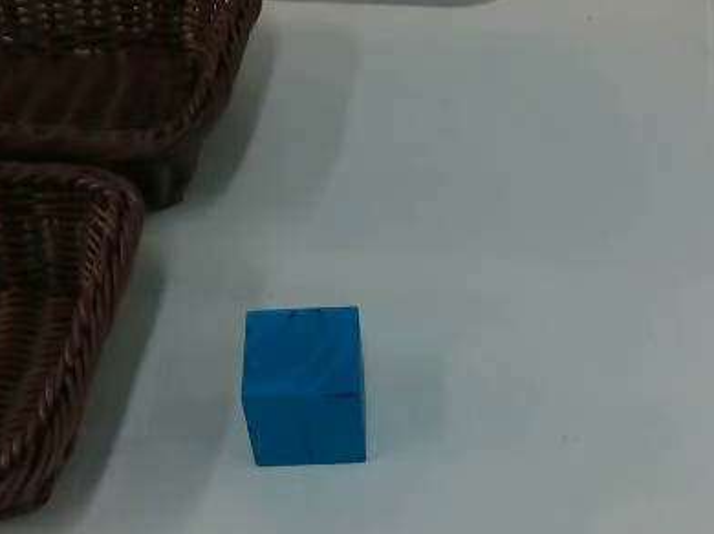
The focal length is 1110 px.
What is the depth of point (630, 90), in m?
0.645
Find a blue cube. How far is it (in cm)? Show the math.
Location: (301, 353)
Edges: (300, 309), (305, 462)
Size in the image = sqrt((305 - 300)**2 + (462 - 309)**2) = 153 px
Actual size ~ 6.6 cm
Depth = focal length * actual size / size in the image = 1110 * 6.6 / 153 = 47.9 cm
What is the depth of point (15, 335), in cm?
52.8
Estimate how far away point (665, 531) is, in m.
0.455
